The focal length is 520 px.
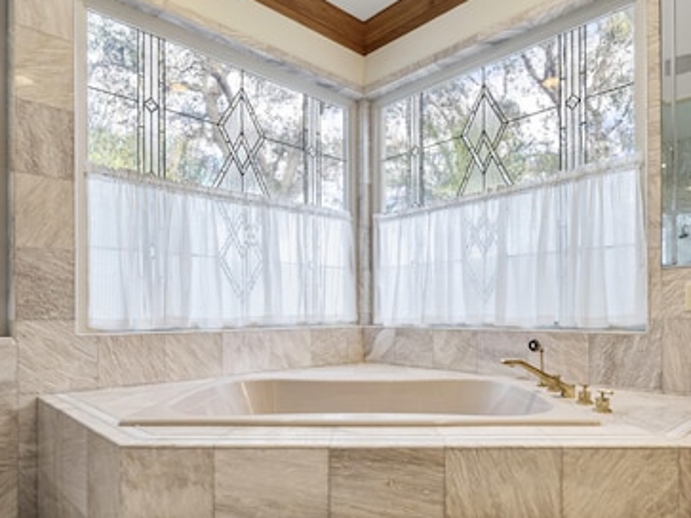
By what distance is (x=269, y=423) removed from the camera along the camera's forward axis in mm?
1564

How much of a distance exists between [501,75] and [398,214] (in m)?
0.92

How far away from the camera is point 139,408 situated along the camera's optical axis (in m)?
1.85

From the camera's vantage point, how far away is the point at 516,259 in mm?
2559

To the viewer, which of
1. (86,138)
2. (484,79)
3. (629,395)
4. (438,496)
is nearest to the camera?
(438,496)

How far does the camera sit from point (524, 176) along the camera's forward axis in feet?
8.68

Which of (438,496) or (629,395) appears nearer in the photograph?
(438,496)

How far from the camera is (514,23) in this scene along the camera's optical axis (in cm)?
262

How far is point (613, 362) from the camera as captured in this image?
2159 mm

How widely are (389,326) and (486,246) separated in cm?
79

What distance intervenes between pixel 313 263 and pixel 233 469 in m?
1.79

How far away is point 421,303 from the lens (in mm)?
2967

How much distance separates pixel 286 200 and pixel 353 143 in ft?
2.32

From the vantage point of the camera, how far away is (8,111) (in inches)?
85.1

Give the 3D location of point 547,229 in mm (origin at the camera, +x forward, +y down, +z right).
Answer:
(2445, -129, 950)

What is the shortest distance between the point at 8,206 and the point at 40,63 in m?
0.58

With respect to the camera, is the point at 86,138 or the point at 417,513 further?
the point at 86,138

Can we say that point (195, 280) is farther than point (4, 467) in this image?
Yes

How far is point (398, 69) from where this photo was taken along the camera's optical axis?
3175 millimetres

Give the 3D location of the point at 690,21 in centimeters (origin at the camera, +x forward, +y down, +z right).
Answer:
(210, -91, 135)

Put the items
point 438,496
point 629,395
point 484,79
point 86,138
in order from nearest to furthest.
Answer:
1. point 438,496
2. point 629,395
3. point 86,138
4. point 484,79

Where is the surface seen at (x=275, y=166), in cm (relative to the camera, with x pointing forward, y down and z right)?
(303, -50, -38)

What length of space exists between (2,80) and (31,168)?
1.15 ft
